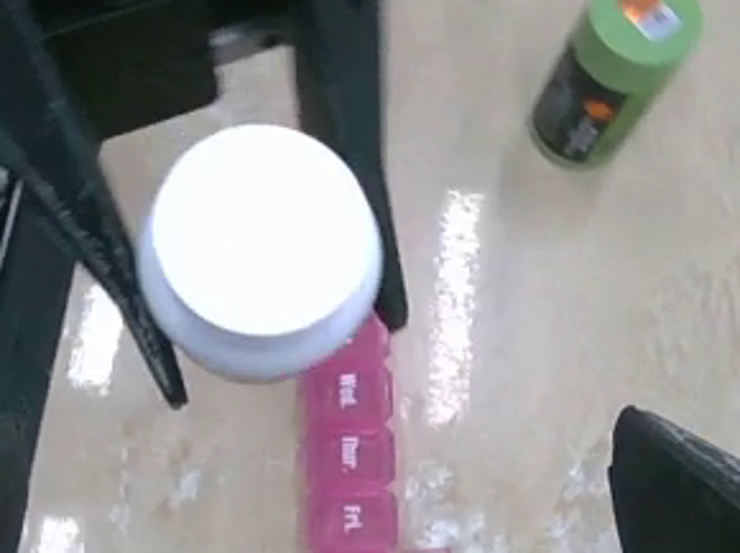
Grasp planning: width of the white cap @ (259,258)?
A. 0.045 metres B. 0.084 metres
A. 0.045 metres
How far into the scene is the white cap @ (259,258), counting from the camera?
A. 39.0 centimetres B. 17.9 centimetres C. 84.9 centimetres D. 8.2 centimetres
B. 17.9 centimetres
